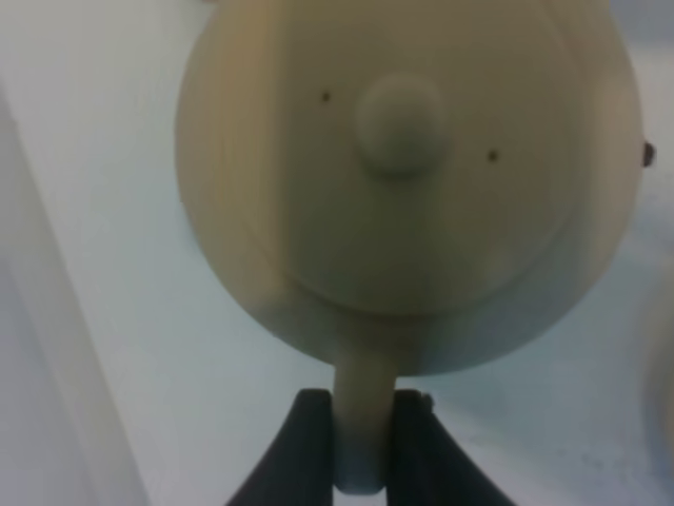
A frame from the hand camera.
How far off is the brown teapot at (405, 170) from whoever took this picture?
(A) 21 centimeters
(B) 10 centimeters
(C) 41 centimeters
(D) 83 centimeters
(B)
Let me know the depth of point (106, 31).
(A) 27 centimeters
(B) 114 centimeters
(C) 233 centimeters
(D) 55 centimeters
(A)
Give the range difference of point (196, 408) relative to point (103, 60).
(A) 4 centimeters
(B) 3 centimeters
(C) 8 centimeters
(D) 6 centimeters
(D)
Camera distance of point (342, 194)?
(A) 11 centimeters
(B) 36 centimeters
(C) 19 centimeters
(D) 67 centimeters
(A)
